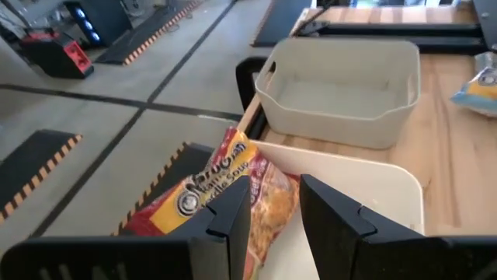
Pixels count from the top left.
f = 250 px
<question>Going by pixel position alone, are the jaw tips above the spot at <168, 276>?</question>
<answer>Yes.</answer>
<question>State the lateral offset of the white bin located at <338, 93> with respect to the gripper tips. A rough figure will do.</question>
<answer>Maybe 5 inches right.</answer>
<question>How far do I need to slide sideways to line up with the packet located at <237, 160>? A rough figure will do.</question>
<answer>Something like 1 inch left.</answer>
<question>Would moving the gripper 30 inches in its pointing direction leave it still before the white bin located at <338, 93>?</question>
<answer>no</answer>
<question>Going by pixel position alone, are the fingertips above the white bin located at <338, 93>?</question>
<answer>No.</answer>
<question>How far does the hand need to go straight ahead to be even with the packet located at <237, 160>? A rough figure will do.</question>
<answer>The packet located at <237, 160> is 5 inches ahead.</answer>
